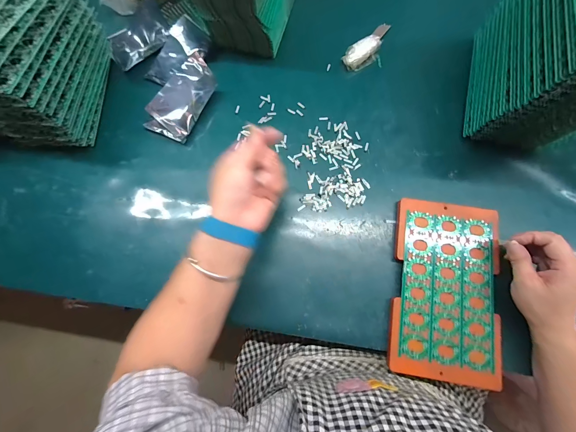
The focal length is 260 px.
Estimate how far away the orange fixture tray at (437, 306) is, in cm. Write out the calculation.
Edge pixels: (456, 204), (443, 381)
Real size ~ 24.9 cm
Apparent size = sqrt((456 - 443)**2 + (381 - 204)**2) = 177 px
Depth = focal length * real size / apparent size = 260 * 24.9 / 177 = 36.6 cm
